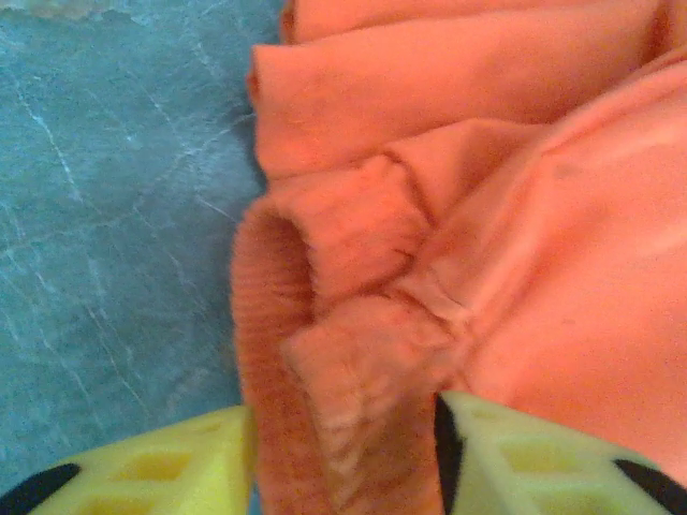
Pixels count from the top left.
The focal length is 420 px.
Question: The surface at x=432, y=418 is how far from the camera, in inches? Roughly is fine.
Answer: about 4 in

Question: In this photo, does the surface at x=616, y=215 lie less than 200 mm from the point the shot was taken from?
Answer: yes

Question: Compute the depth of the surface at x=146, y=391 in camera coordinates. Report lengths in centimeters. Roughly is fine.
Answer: about 12 cm

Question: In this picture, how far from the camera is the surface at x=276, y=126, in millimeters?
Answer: about 111 mm

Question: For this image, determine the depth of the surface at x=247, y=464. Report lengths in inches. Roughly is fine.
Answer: about 4 in

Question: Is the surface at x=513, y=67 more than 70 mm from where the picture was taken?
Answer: yes

